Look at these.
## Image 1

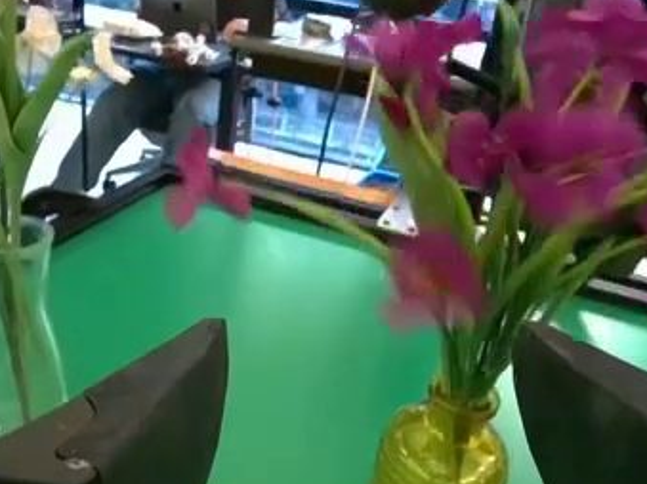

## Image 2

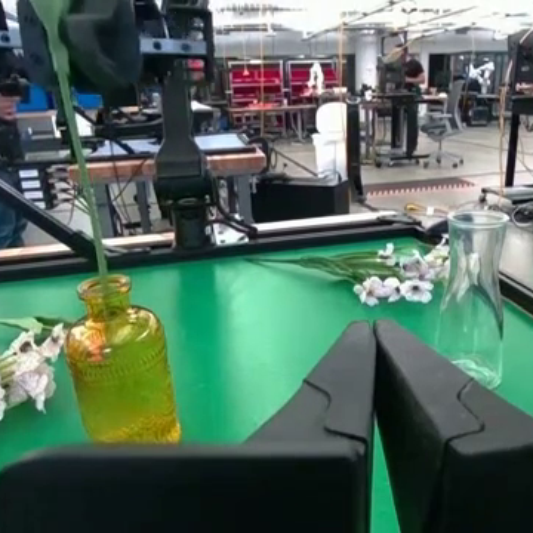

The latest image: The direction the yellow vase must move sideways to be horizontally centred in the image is right.
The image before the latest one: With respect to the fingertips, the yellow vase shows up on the right side of the frame.
